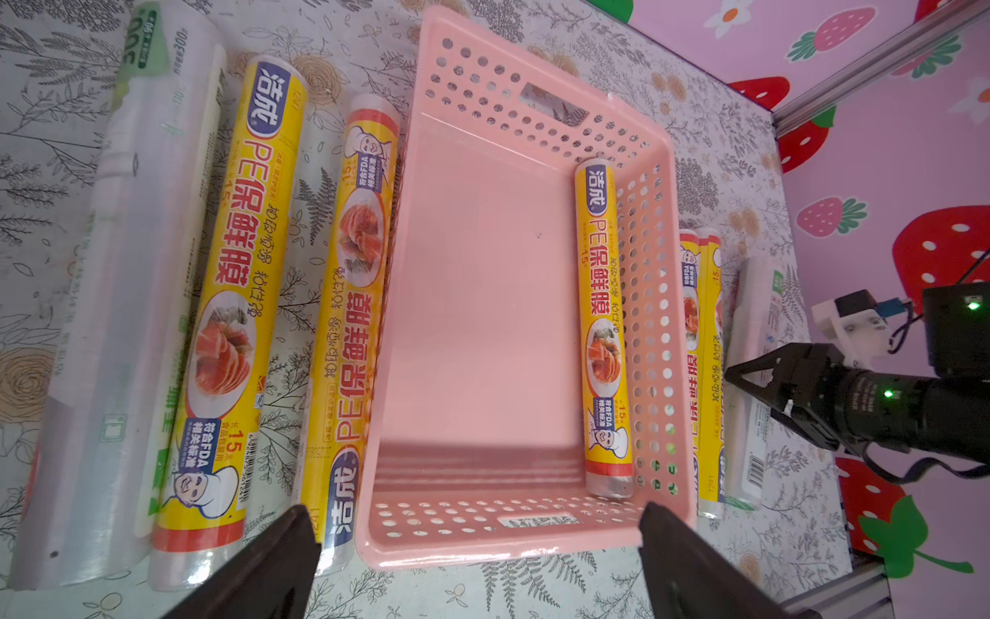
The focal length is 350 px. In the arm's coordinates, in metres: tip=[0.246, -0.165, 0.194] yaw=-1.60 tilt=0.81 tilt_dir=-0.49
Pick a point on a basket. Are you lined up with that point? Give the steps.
Basket: pixel (482, 552)
Going straight down, the gripper lands at: (380, 448)
Offset right in the picture ≈ 0.047 m
Offset up in the picture ≈ -0.046 m
Picture right, in the arm's axes = (cos(yaw), sin(yaw)) = (cos(-1.60), sin(-1.60)) = (-0.029, -1.000)
Picture up, in the arm's axes = (-sin(yaw), cos(yaw)) = (1.000, -0.029)
Move = offset right × picture right + offset up × picture up = 0.047 × (-0.029, -1.000) + (-0.046) × (1.000, -0.029) = (-0.047, -0.046) m
Goal = tip + move = (0.246, -0.165) + (-0.047, -0.046) = (0.199, -0.211) m
Distance to move = √((-0.047)² + (-0.046)²) = 0.066 m
Lined up (within 0.02 m)? 0.066 ≥ 0.02, so no
